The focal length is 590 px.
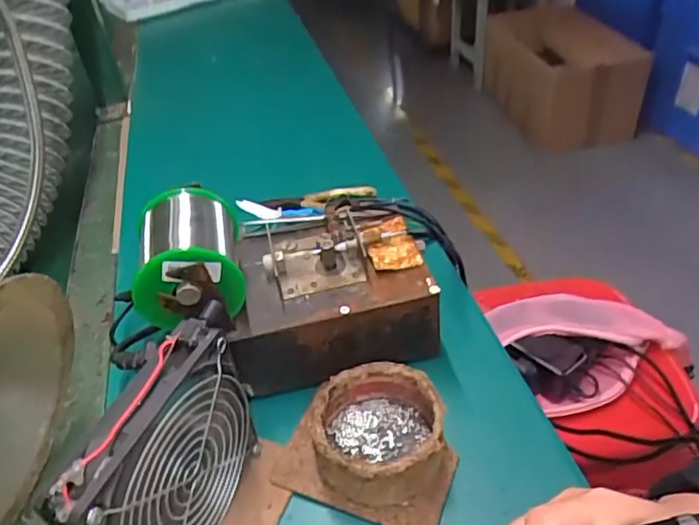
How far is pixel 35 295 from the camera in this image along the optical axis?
0.340 m

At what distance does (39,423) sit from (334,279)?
0.225 metres

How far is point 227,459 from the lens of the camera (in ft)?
1.155

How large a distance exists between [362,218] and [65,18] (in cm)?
37.6

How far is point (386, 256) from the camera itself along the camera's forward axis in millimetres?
429

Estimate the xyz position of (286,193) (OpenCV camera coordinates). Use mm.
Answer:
(-174, -188, 1600)

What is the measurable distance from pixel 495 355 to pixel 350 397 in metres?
0.111

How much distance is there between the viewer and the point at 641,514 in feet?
0.914

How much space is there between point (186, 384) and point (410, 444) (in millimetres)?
163

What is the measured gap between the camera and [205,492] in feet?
1.107

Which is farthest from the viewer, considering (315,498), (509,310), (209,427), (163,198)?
(509,310)

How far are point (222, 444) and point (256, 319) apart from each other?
0.093m

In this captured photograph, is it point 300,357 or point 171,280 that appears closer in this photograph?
point 171,280

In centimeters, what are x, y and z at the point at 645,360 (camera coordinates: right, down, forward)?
(37.3, 12.3, 74.8)

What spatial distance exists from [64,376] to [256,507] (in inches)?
6.51

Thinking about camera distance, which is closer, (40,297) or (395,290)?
(40,297)

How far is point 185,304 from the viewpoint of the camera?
367mm

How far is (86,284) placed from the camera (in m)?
0.551

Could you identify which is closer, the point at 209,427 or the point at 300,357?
the point at 209,427

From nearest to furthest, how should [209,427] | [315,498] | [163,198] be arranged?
[209,427] < [315,498] < [163,198]

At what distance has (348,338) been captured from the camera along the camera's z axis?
1.354ft

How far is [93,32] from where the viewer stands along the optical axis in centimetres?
78.0

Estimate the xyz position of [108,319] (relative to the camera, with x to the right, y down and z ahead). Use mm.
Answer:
(-215, 51, 518)
